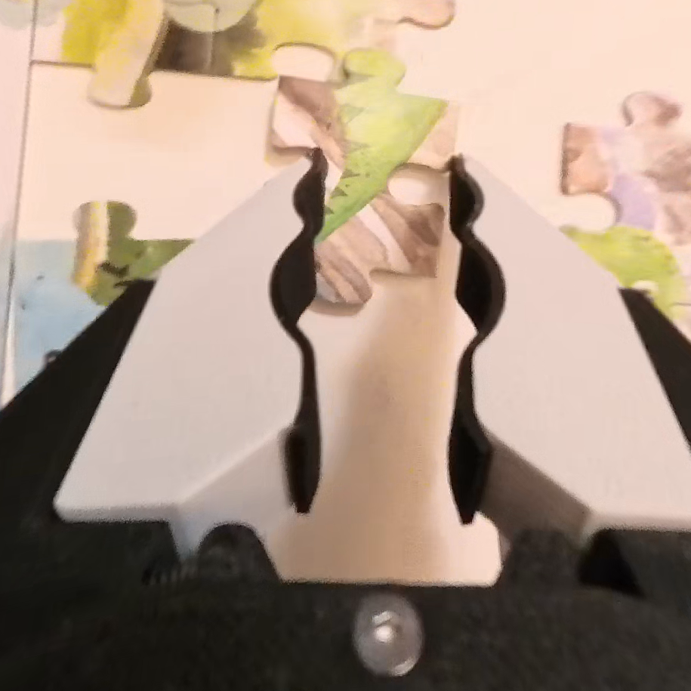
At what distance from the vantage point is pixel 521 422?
74 mm

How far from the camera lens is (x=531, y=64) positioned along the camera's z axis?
0.478 ft

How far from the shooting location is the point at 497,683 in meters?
0.05

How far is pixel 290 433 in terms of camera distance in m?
0.07

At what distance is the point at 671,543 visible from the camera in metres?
0.06

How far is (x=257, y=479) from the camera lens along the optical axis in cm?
7.4

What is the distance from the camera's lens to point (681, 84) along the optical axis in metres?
0.14

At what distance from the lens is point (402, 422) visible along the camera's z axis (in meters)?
0.17
